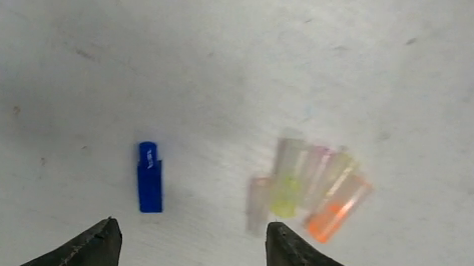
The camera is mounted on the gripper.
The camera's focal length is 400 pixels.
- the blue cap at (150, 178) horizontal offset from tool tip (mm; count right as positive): -22
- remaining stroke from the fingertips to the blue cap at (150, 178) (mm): 42
